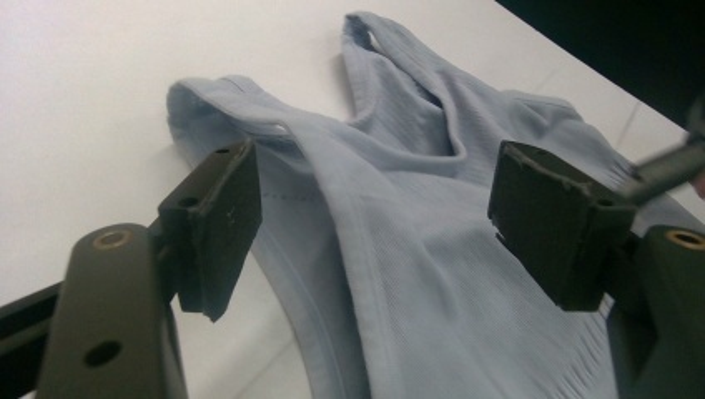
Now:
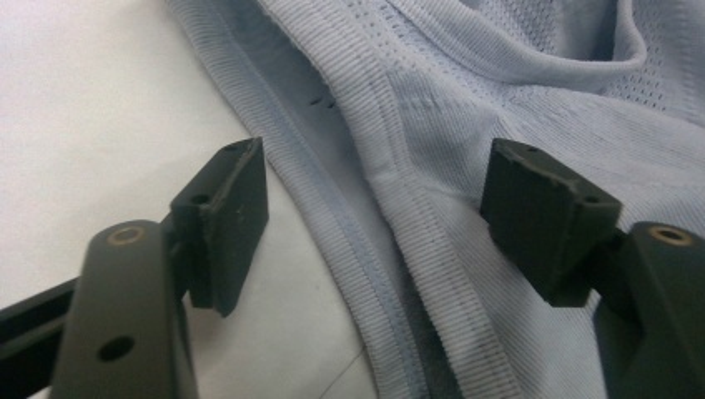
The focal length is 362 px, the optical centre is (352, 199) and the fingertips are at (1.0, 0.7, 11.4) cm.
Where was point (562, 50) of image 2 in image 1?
[427, 151]
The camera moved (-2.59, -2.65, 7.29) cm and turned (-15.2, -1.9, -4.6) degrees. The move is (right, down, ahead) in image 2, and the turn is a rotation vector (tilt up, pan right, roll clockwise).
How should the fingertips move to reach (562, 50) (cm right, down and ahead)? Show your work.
Match in image 1: (427, 151)
Lens distortion: small
Corrected for the turn = (427, 151) rotated by (15.2, 1.9, 4.6) degrees = (454, 54)
Parallax in x = 454 - 562 = -108 px
Pixels from centre = 454 - 352 = 102 px
Depth = (focal length * move right - pixels from centre * move ahead) / parallax = (362 * (-2.59) - 102 * 7.29) / (-108) = (-937.58 - 743.58) / (-108) = -1681.16 / (-108) = 15.6 cm
Right of the camera: about 9.2 cm
Down from the camera: about -6.5 cm
Offset = (right, down, depth) - fingertips = (9.2, -6.5, 15.6) - (1.0, 0.7, 11.4) = (8.2, -7.2, 4.2) cm
Between the fingers? no
